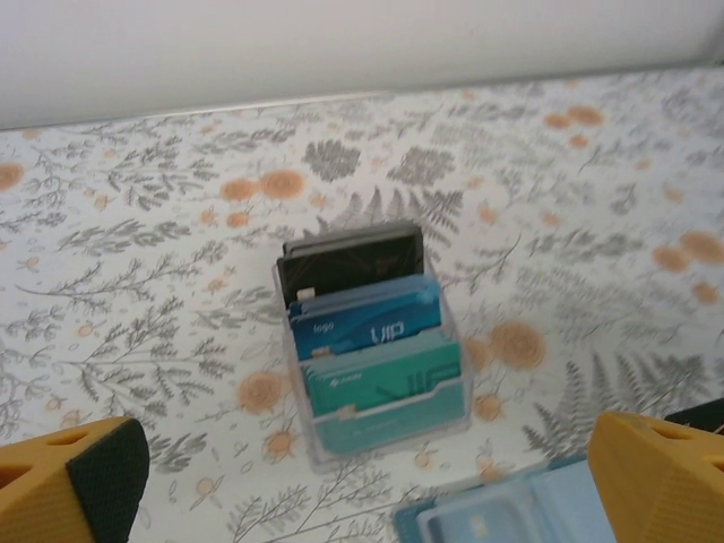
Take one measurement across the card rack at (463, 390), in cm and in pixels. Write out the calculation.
Actual size ≈ 13.8 cm
Edge pixels: (349, 229), (397, 442)
Apparent size = √((397 − 349)² + (442 − 229)²) = 218 px
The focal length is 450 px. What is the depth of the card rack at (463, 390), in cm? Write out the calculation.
Depth = focal length × actual size / apparent size = 450 × 13.8 / 218 = 28.5 cm
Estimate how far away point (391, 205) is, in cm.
41.2
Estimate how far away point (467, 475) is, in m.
0.274
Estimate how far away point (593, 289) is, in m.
0.363
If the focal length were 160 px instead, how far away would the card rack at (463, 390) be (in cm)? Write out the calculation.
Depth = focal length × actual size / apparent size = 160 × 13.8 / 218 = 10.1 cm
